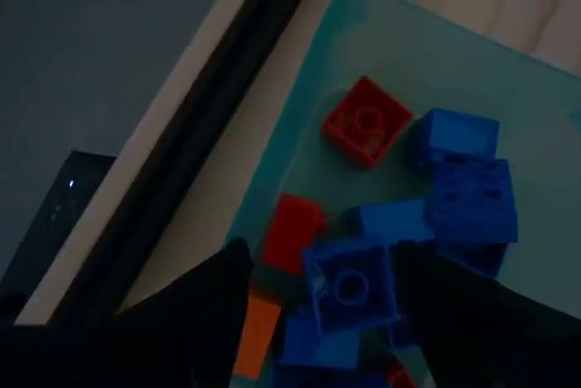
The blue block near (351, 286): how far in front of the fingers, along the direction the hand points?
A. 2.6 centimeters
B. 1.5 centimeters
A

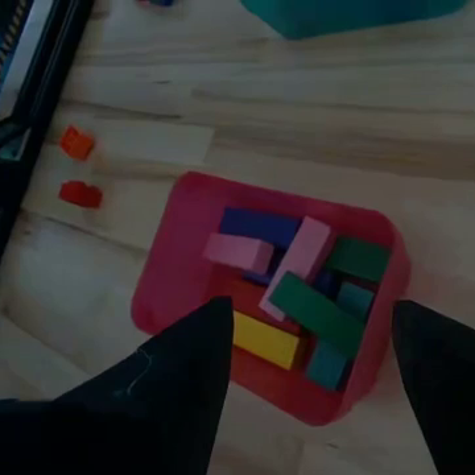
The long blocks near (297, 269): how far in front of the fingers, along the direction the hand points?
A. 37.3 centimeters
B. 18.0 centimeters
B

